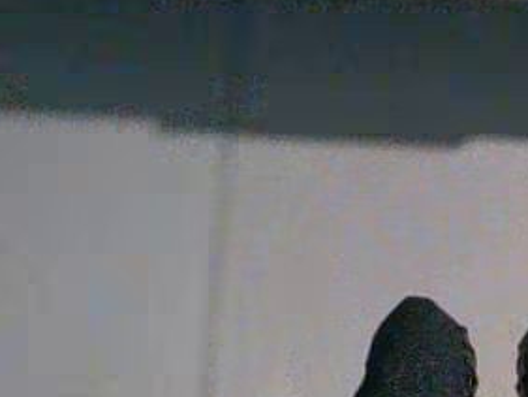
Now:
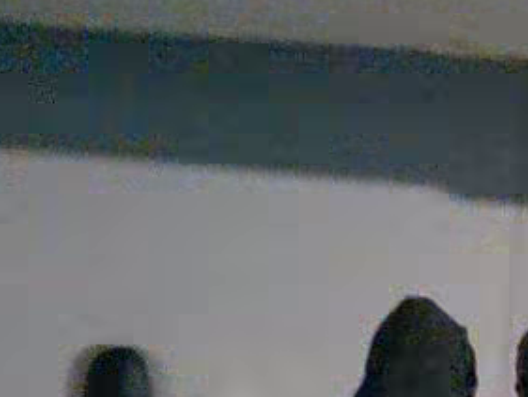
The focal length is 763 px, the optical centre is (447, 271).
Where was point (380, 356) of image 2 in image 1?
on the gripper
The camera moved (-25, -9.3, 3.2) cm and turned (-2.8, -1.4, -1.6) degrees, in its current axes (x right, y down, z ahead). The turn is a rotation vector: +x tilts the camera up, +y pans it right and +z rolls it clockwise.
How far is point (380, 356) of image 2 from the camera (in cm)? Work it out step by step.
Match in image 1: it moves with the camera, so can't triangulate
Depth: about 8.6 cm
